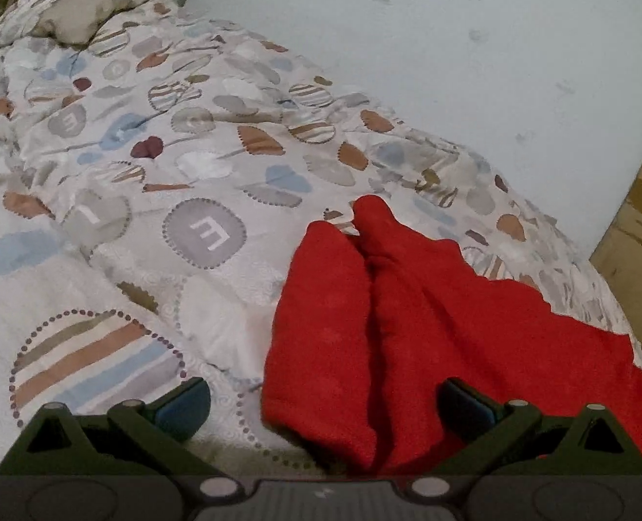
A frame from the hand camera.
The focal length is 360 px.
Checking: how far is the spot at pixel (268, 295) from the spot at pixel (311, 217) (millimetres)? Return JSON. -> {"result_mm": 121}
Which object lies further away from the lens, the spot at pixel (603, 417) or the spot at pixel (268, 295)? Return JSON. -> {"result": "spot at pixel (268, 295)"}
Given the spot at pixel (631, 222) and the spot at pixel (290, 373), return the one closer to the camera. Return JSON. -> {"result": "spot at pixel (290, 373)"}
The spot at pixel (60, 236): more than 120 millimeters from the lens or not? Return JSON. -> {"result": true}
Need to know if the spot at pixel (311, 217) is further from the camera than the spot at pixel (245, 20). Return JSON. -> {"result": false}
